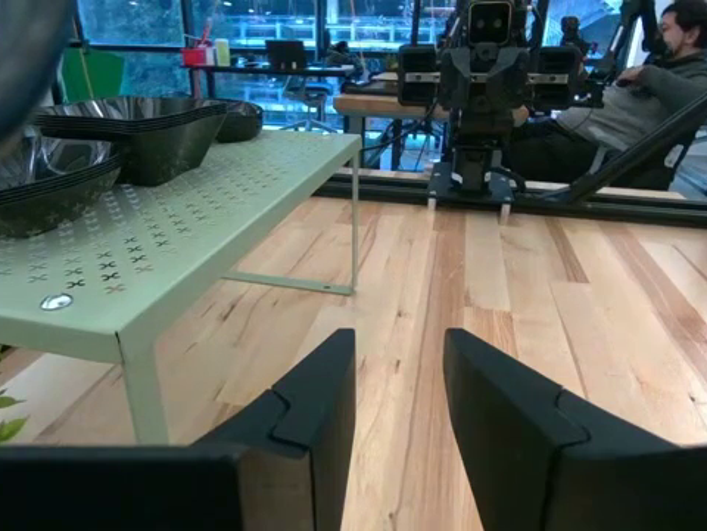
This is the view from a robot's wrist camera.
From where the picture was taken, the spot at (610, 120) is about 2.03 m away.
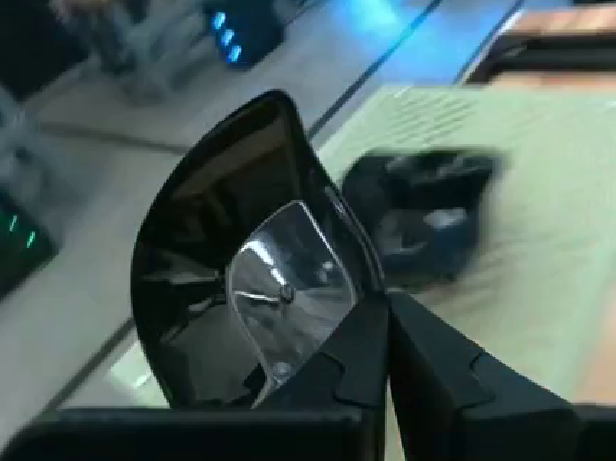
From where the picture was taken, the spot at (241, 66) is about 3.56 m away.
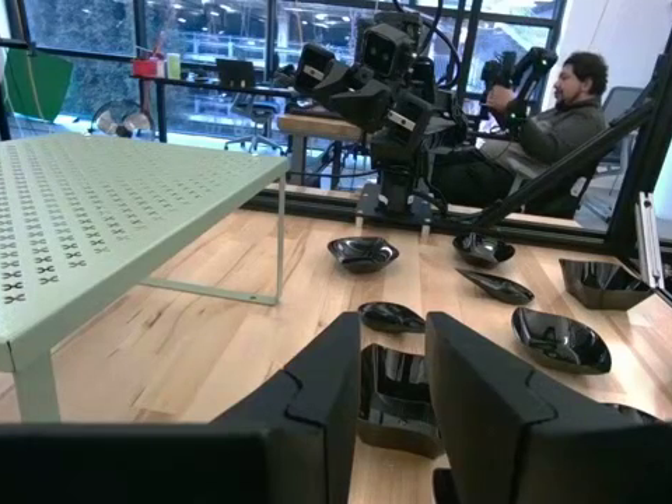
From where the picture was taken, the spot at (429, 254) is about 0.65 m away.
